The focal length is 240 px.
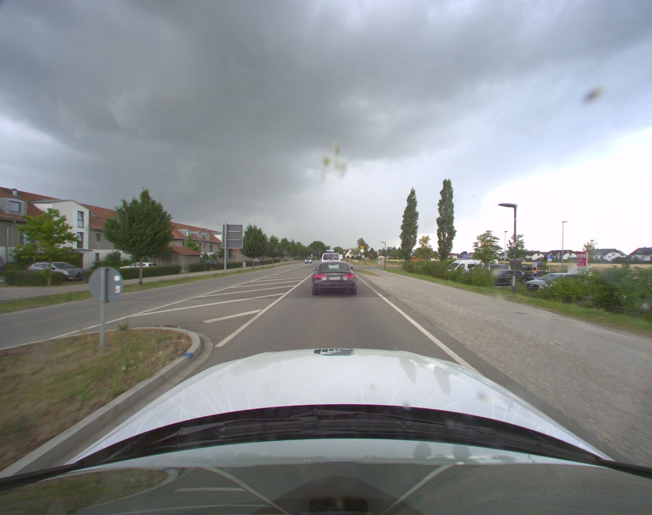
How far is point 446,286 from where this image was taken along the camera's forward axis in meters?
14.9

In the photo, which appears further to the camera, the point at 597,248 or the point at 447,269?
the point at 597,248

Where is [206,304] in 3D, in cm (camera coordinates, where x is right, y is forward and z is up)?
(-417, 822, -160)

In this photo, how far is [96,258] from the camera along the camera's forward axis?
36516 mm

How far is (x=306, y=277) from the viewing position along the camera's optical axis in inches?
725

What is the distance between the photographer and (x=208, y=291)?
11419 mm

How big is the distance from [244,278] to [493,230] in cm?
2008

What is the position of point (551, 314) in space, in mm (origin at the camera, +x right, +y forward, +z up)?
(6633, 7332, -1744)

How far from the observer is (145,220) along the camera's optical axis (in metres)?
17.5

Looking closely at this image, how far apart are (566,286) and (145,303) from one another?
56.8 feet

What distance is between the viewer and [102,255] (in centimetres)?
3722

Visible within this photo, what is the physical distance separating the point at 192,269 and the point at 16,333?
31.1 metres

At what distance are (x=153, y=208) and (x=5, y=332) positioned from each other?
1495 cm

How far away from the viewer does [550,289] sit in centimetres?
1295

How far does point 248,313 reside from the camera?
21.9ft

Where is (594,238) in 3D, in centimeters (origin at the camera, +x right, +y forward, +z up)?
(5068, 4694, 327)

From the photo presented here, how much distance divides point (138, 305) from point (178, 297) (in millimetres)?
1765

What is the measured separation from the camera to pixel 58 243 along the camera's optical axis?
18.3 m

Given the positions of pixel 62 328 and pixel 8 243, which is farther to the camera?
pixel 8 243

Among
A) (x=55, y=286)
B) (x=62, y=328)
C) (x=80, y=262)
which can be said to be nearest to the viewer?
(x=62, y=328)

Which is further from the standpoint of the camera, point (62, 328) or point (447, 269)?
point (447, 269)

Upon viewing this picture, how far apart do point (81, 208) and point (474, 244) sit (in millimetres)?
49123

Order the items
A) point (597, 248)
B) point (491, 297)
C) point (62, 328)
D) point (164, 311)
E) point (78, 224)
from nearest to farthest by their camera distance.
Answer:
point (62, 328) < point (164, 311) < point (491, 297) < point (78, 224) < point (597, 248)
